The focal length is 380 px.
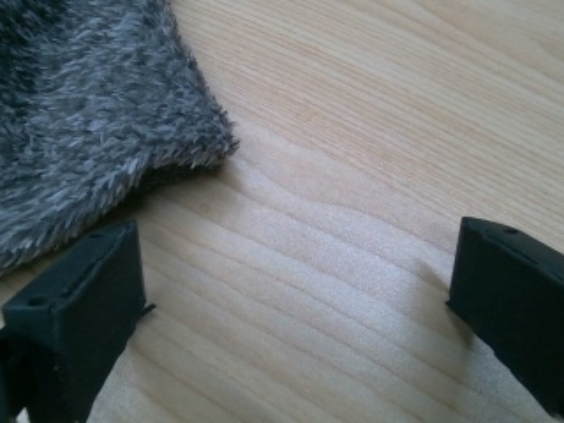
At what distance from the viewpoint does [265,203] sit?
4.58 inches

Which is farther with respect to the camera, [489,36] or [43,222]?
[489,36]

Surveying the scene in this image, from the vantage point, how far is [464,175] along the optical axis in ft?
0.41

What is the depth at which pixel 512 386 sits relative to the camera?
9.5 cm

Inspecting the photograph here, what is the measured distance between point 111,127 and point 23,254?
0.132 ft

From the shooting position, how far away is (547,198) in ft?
0.40

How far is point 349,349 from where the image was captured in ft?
0.32

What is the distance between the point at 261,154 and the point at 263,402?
0.07 metres

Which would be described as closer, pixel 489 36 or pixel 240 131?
pixel 240 131

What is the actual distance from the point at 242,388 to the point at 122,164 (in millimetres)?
62

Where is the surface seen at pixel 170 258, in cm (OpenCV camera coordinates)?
(-3.2, 1.3, 10.7)

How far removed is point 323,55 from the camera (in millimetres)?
149

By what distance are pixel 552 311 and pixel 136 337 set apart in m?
0.09

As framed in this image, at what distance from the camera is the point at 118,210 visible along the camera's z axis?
0.11m

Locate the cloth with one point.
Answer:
[25, 124]

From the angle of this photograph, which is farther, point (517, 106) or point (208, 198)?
point (517, 106)

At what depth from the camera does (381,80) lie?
0.470 feet

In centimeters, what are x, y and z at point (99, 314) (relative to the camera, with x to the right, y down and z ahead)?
(-3.3, 1.9, 6.7)
